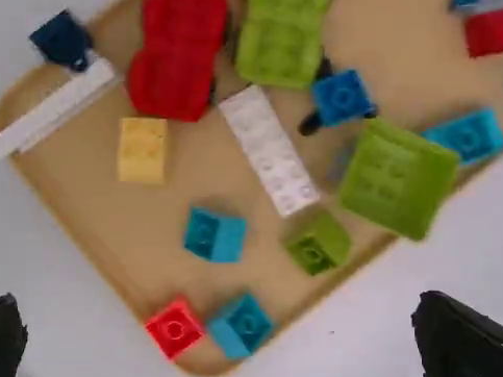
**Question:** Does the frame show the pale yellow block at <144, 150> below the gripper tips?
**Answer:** No.

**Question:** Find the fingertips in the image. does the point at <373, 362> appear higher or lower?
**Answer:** Lower.

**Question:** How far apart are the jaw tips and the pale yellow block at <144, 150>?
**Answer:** 20.6 centimetres.

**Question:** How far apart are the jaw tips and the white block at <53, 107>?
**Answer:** 21.6 centimetres.

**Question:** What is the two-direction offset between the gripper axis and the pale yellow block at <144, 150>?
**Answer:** Left by 5.3 centimetres, down by 4.3 centimetres.

